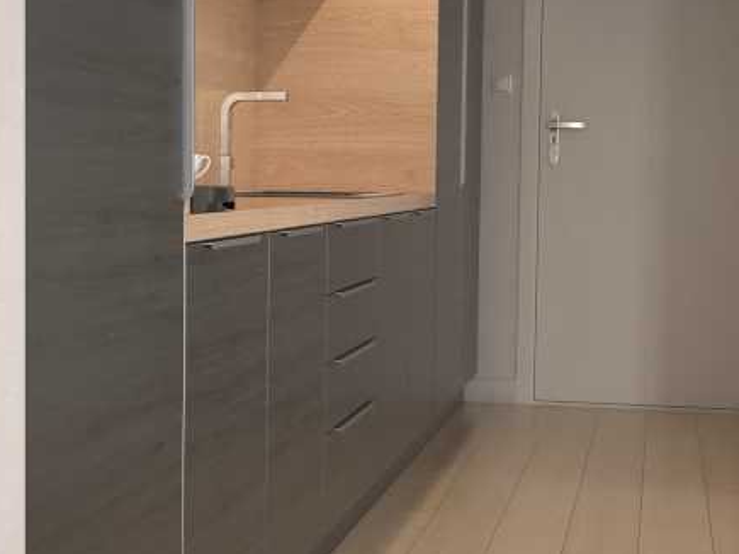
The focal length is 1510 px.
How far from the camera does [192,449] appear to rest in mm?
2353

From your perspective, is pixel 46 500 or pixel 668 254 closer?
pixel 46 500

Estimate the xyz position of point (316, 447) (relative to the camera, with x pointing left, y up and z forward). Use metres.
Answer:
(0.11, -0.37, 3.23)

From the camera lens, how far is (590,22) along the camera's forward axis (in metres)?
5.91

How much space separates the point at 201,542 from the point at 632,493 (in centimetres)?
224

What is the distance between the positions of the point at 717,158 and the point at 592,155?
48 centimetres

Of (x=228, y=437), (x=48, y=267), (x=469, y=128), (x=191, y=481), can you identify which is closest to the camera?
(x=48, y=267)

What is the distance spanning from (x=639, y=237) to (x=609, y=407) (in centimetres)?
68

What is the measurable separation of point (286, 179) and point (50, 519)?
3.19 metres

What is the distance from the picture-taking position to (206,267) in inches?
94.4

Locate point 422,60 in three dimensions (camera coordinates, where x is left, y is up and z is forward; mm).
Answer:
(-167, 691, 4811)

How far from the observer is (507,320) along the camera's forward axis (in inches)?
238

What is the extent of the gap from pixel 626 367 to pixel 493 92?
1204 mm

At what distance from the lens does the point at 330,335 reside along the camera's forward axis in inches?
131

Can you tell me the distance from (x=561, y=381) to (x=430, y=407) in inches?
51.3

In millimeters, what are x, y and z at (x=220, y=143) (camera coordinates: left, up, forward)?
(426, 379, 4267)

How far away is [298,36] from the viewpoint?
4.88 m

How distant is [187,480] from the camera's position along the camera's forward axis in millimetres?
2333

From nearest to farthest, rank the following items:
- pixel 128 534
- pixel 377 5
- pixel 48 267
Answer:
1. pixel 48 267
2. pixel 128 534
3. pixel 377 5

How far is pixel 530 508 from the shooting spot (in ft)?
13.7

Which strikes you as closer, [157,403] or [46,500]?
[46,500]

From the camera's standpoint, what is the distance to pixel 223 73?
178 inches

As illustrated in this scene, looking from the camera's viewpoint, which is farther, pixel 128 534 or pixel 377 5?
pixel 377 5
